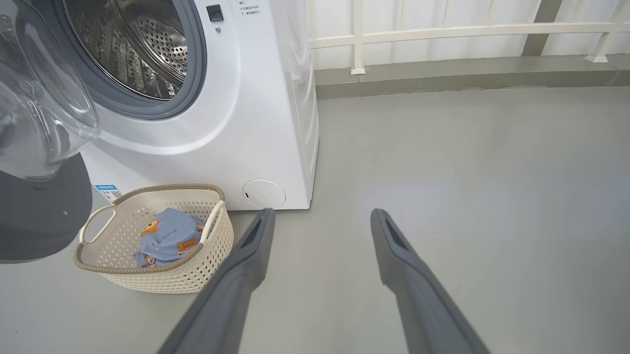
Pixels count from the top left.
how far away is the floor at (442, 196) from the camera in this shot
Reply in plain English.
Depth: 63.7 cm.
how far away is the surface at (224, 53) from the camera in this shot
Reply in plain English.
Depth: 40.7 cm.
how far away is the surface at (170, 149) from the camera in this shot
Reply in plain English.
Depth: 55.0 cm.
how far away is the surface at (489, 188) from the camera in this shot
Reply in plain English.
Depth: 63.9 cm.
how far away is the surface at (584, 88) from the camera in this shot
Reply in plain English.
Depth: 99.5 cm.
